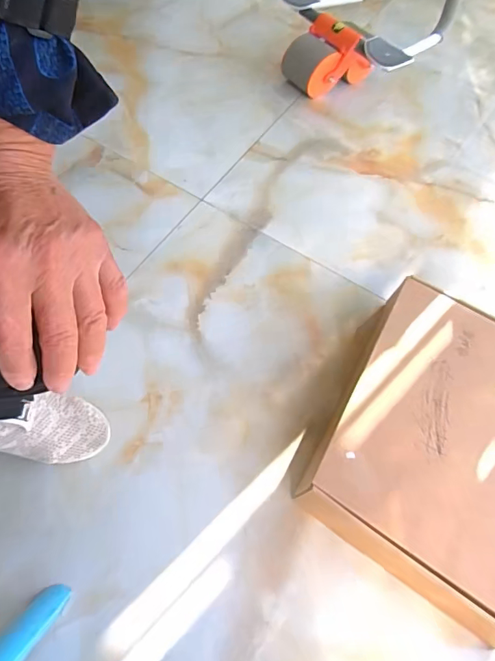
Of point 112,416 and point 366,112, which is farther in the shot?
point 366,112

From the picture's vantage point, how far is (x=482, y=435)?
0.606 metres

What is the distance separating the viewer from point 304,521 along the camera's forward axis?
59.5cm

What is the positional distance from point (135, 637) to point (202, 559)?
99 mm

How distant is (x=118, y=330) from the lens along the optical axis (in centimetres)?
64.4

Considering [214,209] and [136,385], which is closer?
[136,385]

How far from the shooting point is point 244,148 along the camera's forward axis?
0.893 m

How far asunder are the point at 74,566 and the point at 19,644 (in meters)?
0.114

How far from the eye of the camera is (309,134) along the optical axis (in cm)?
95.1

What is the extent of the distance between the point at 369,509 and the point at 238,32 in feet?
3.796

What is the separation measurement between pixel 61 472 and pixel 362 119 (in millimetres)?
946

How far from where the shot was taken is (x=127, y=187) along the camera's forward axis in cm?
78.4

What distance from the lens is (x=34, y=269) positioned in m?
0.203

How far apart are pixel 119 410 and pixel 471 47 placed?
55.31 inches

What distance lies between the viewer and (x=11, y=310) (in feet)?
0.661

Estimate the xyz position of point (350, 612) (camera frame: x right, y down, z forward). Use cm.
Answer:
(10.7, 30.3, 56.4)

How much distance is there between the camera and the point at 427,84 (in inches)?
44.16

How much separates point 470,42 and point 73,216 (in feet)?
4.986

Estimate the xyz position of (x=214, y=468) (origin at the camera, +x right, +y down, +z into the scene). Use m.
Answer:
(-0.047, 0.169, 0.594)

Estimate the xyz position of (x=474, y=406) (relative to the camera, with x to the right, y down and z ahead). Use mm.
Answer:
(278, 88, 623)

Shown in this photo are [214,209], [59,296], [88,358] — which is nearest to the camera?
[59,296]

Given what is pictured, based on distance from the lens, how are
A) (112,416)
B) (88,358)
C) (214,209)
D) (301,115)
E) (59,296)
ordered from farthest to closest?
1. (301,115)
2. (214,209)
3. (112,416)
4. (88,358)
5. (59,296)

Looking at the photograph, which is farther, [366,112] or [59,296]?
[366,112]
